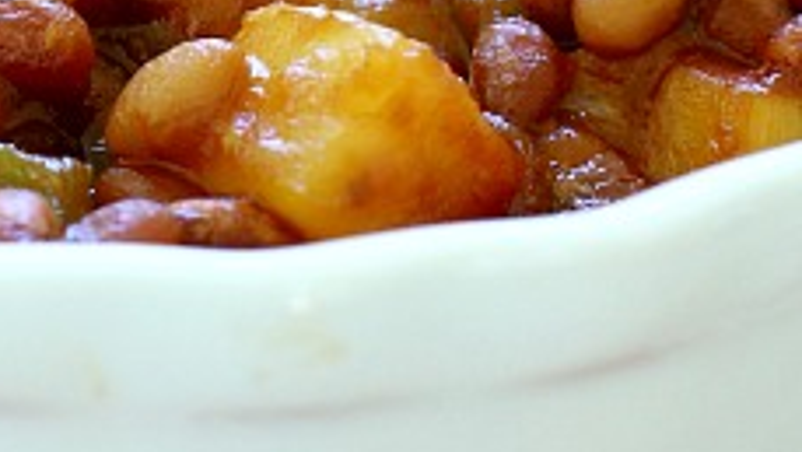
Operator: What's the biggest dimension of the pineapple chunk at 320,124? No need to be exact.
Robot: 3 cm
